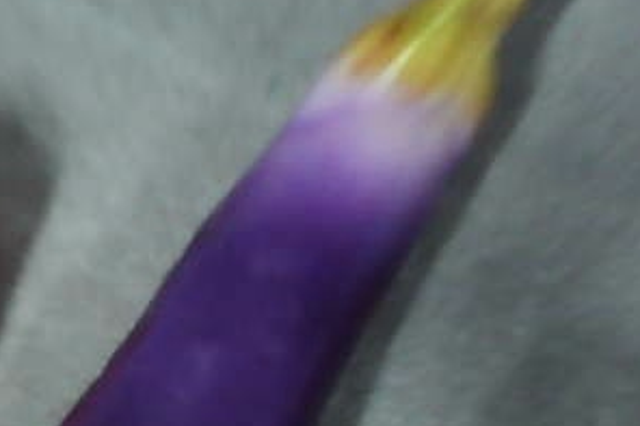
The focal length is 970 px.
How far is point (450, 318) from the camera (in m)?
0.209
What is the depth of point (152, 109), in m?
0.232
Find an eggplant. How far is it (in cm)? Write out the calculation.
Location: (221, 398)
Endpoints: (141, 316), (318, 412)
Apparent size = sqrt((318 - 141)^2 + (412 - 316)^2) = 201 px
Physical size: about 4.1 cm
Depth = focal length * physical size / apparent size = 970 * 4.1 / 201 = 19.8 cm
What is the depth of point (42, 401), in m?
0.240
